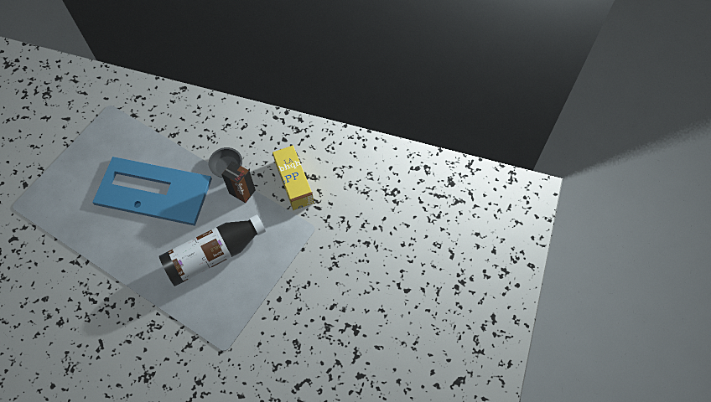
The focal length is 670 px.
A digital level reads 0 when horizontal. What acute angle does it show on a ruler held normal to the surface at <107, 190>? 90 deg.
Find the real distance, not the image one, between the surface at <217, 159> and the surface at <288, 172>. 13.0 cm.
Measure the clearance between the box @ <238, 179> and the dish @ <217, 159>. 0.6 cm.
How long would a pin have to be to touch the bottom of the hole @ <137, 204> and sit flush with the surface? 0.7 cm.
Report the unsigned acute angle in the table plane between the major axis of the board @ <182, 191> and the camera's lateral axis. 13 deg.
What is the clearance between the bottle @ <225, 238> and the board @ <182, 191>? 3.6 cm.
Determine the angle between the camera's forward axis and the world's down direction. 26 deg.
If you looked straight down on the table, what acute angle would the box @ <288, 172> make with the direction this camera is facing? 20 deg.
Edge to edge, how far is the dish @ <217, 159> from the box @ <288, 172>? 5.0 cm.
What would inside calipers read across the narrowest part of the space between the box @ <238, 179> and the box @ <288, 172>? 4.5 cm.
